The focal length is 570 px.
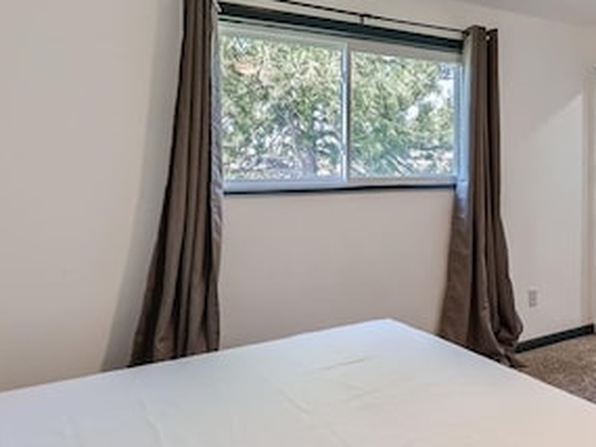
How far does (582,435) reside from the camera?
1.48 m

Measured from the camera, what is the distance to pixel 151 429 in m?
1.78

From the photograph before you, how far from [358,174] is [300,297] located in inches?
29.8

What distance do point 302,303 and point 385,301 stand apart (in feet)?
1.76

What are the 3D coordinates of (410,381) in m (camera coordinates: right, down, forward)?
(0.39, 0.52, 1.94)

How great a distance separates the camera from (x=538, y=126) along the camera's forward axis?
3.68m

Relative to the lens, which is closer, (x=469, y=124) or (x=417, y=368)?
(x=417, y=368)

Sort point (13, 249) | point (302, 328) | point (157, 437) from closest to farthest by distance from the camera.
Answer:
point (157, 437) < point (13, 249) < point (302, 328)

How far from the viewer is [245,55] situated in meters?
2.95

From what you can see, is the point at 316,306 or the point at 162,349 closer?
the point at 162,349

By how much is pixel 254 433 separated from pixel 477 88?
2.47m

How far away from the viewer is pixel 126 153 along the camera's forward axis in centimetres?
274

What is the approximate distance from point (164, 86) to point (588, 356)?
307 centimetres

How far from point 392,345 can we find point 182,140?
129 centimetres

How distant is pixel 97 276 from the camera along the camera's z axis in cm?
275

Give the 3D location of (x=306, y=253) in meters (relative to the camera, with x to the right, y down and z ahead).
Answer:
(0.07, 0.15, 3.12)

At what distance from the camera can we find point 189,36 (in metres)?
2.65

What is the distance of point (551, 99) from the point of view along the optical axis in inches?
146

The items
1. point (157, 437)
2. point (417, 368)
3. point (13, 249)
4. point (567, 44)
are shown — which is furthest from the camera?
point (567, 44)

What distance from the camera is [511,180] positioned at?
363 centimetres

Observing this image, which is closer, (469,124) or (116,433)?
(116,433)

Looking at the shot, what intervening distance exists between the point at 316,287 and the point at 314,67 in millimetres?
1199

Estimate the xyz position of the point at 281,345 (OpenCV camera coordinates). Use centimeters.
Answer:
(-4, 48, 239)
